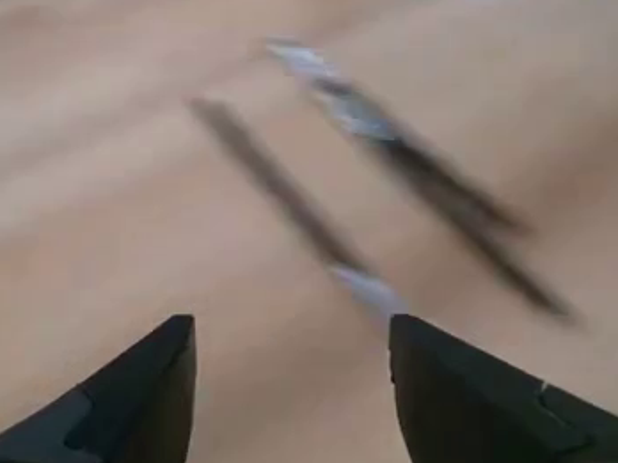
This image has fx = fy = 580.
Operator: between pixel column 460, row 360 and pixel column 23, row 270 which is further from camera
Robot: pixel column 23, row 270
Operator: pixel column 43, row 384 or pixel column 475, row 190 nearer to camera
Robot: pixel column 43, row 384
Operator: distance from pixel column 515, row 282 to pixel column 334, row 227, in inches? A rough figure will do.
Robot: 3
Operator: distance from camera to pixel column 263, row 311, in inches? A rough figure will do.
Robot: 8
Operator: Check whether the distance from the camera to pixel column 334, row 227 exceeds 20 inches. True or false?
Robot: false
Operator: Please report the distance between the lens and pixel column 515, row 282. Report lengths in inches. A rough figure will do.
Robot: 9
